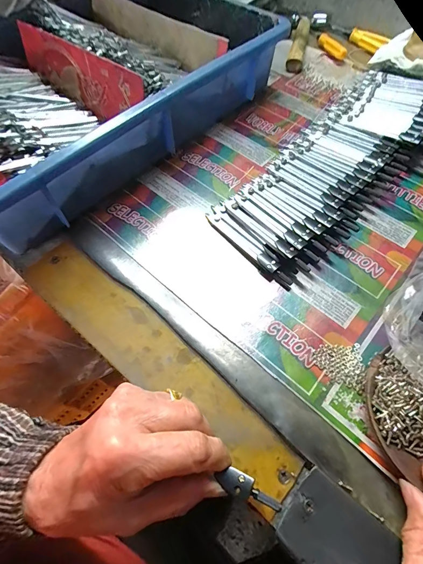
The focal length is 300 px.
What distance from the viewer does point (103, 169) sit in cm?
30.1

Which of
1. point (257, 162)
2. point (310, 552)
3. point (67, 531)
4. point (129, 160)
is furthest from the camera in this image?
point (257, 162)

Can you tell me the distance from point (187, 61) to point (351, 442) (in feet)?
1.449

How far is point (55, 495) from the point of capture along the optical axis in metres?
0.160

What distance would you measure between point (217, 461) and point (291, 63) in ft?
1.699

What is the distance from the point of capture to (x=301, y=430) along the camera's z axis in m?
0.220

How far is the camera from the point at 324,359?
0.249 meters

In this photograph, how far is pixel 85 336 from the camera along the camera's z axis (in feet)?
0.862

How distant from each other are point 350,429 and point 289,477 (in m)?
0.056

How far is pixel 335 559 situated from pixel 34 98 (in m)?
0.524

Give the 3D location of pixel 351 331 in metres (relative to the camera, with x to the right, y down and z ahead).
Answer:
(0.121, 0.043, 0.260)

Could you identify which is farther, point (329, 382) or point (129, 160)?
point (129, 160)

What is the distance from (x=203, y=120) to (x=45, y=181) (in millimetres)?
205

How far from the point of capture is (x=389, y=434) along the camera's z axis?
0.208m

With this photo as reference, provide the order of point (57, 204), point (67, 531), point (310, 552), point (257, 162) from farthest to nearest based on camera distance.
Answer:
point (257, 162) > point (57, 204) > point (310, 552) > point (67, 531)

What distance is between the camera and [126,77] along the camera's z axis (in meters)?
0.308

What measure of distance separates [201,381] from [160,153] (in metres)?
0.256

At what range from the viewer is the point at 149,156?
338 millimetres

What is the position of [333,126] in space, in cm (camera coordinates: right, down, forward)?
(15.2, -19.3, 37.6)

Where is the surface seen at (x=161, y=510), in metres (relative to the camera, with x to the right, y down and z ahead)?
(-0.027, 0.126, 0.167)

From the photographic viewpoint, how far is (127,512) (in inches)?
6.31

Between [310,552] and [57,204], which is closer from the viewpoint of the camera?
[310,552]

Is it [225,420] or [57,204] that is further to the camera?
[57,204]
